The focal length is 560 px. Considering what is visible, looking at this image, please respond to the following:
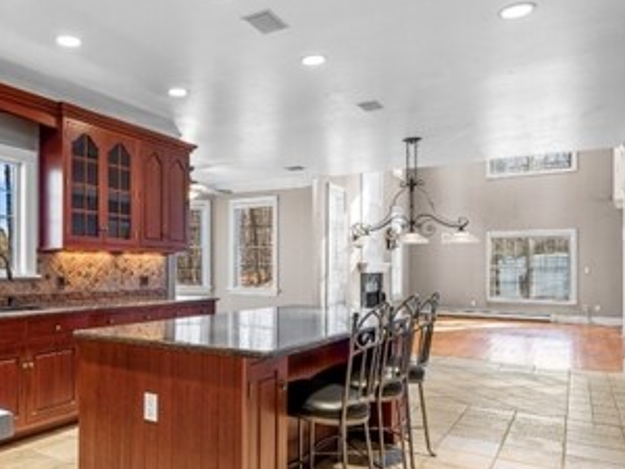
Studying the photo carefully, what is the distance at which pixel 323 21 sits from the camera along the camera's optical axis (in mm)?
3511

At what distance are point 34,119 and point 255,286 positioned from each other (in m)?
6.04

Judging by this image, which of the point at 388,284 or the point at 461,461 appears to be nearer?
the point at 461,461

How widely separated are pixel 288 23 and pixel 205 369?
2.23 m

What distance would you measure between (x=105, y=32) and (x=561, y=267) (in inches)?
508

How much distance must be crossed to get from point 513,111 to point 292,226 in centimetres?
449

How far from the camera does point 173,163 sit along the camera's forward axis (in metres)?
5.53

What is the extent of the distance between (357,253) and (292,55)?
737 cm

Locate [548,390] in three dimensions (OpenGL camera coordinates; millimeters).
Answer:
(2188, -1536, -6029)

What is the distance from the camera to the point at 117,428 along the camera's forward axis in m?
2.37

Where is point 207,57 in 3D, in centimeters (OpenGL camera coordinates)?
(-75, 122, -391)

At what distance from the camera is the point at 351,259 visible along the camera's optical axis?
10.7 meters

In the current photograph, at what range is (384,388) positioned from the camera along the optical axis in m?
3.07

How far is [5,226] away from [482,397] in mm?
4514

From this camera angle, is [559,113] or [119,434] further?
[559,113]

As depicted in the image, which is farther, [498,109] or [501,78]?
[498,109]

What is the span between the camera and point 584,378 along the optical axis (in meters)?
6.74

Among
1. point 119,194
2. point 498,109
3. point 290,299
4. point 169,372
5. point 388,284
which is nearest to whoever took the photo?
point 169,372

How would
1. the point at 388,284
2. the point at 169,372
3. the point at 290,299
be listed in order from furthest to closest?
1. the point at 388,284
2. the point at 290,299
3. the point at 169,372

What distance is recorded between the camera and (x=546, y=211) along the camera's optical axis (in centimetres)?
1439

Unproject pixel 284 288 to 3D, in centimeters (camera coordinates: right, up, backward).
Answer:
(-54, -93, -958)

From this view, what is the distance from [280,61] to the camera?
410 centimetres

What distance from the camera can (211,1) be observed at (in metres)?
3.10
